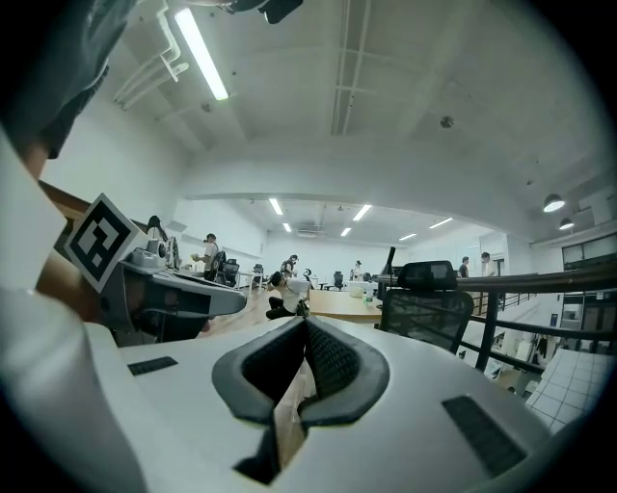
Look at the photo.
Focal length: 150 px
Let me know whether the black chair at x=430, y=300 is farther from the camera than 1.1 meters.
no
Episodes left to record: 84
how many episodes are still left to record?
There are 84 episodes left to record.
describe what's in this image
A fisheye view over a gripper with dark textured fingers, looking out at a big bright room with people, desks, office chairs and ceiling lights.
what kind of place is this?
an open office or workshop
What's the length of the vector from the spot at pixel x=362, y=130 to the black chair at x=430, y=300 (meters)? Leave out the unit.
2.75
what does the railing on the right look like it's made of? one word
Metal
